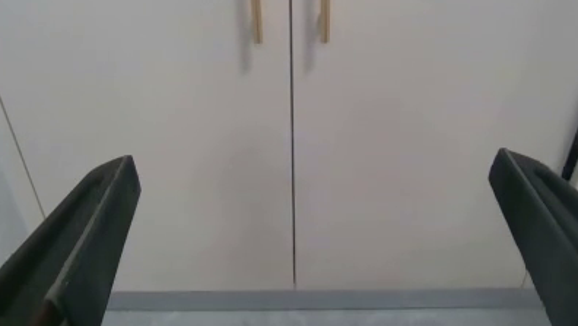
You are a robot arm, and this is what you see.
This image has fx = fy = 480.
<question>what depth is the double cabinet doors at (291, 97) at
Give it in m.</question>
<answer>0.643m</answer>
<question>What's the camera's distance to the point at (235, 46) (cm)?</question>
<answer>60.2cm</answer>
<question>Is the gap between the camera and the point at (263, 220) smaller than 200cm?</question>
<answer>yep</answer>
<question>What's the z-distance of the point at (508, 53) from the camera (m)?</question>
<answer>0.618m</answer>
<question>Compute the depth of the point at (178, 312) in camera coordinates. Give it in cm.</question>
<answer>92.9cm</answer>
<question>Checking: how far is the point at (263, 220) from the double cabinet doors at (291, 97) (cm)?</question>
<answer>21.9cm</answer>
